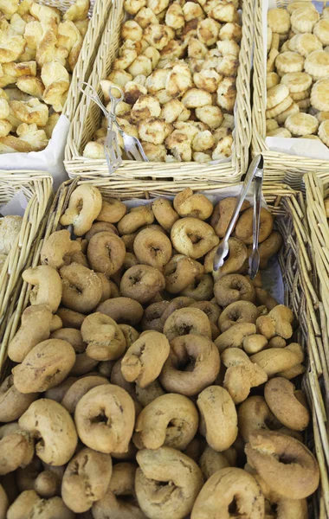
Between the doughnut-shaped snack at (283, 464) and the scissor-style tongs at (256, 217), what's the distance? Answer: ~35.9 cm
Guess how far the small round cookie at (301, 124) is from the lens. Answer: ~105.9 cm
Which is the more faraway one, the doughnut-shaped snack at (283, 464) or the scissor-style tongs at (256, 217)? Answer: The scissor-style tongs
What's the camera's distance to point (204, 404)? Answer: ~73.1 cm
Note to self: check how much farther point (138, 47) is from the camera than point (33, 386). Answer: ~44.4 cm
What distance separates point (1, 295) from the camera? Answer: ~85.0 cm
